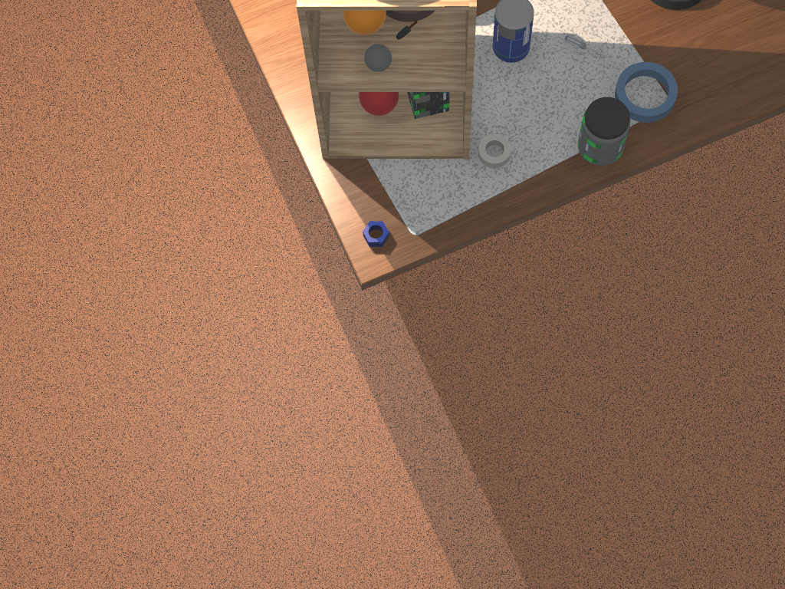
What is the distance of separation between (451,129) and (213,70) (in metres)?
1.24

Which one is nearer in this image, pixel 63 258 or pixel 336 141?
pixel 336 141

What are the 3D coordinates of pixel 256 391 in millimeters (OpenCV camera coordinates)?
(-310, 221, 3285)

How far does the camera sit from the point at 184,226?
343.0cm

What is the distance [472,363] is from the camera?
10.805 ft

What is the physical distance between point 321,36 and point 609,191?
4.326ft

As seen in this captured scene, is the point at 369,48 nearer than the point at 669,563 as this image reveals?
Yes

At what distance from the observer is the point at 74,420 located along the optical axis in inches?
128.90

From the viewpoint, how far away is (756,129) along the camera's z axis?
347.4cm

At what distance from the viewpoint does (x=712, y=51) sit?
253.8 centimetres

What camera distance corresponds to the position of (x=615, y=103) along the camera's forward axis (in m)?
2.38

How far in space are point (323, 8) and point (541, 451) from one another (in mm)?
1473

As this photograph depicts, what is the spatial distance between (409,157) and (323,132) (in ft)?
0.56

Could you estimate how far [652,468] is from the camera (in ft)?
10.49

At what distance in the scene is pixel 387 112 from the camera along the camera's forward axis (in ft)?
8.11

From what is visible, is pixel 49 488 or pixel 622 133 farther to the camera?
pixel 49 488

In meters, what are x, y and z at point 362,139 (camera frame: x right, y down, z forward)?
(-0.052, -0.266, 2.486)

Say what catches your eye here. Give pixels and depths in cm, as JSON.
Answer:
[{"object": "can", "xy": [513, 30], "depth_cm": 243.2}]
